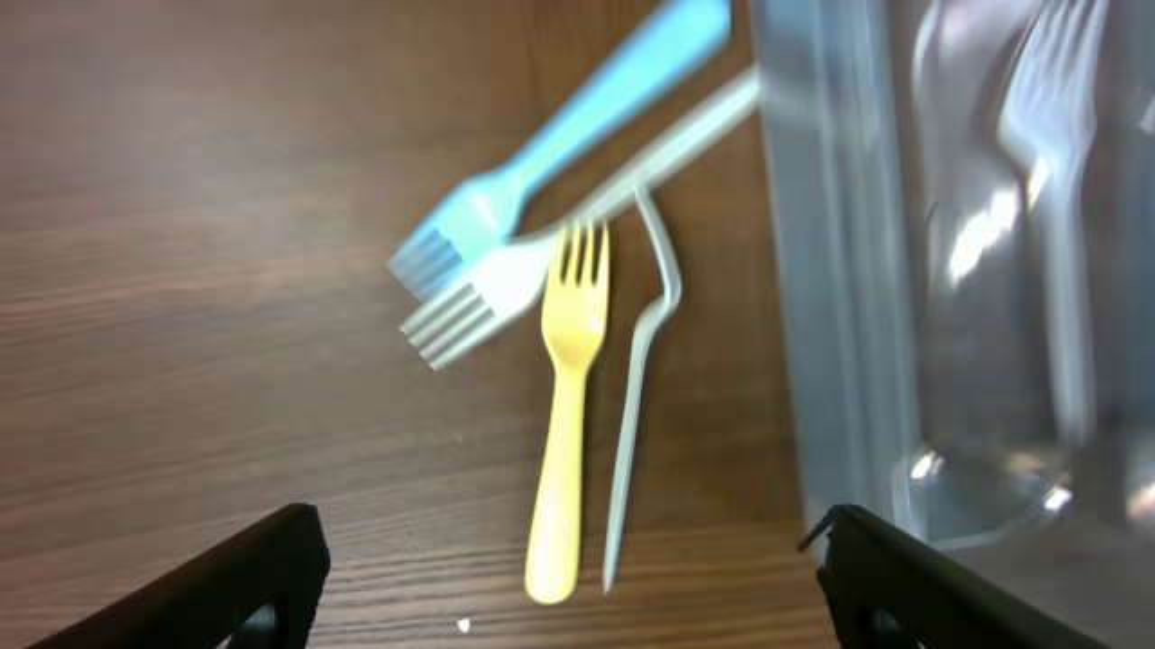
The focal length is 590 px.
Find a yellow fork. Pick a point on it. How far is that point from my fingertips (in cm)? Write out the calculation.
Where the fingertips would meet: at (569, 532), depth ≈ 9.5 cm
Yellow fork: at (574, 305), depth ≈ 23.4 cm
Forward = object depth - fingertip depth = 23.4 - 9.5 = 13.9 cm
Right of the fingertips ≈ 0.1 cm
Down from the fingertips ≈ -4.2 cm
Total distance = √(forward² + right² + down²) = √(13.9² + 0.1² + (-4.2)²) = 14.5 cm
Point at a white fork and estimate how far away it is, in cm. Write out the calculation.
Pixel: (491, 294)
Edges: (420, 349), (757, 92)
Size in the image = √((757 - 420)² + (349 - 92)²) = 424 px
Actual size ≈ 16.7 cm
Distance = focal length × actual size / size in the image = 590 × 16.7 / 424 = 23.2 cm
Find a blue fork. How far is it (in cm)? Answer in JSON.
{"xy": [471, 224], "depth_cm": 23.1}
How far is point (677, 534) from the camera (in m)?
0.249
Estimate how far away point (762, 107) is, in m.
0.224
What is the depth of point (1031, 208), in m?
0.227
